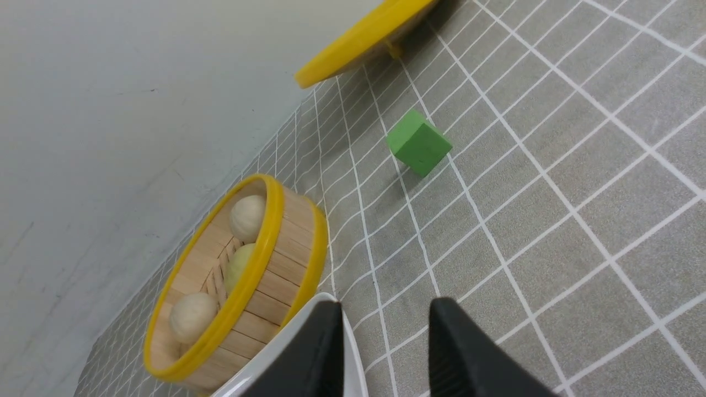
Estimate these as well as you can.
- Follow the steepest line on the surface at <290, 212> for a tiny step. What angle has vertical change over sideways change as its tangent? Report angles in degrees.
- around 88 degrees
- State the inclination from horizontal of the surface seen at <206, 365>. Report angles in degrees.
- around 86 degrees
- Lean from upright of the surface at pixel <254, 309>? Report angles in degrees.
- around 1 degree
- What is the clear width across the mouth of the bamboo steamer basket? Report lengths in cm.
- around 21.5 cm
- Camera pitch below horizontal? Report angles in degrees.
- around 26 degrees
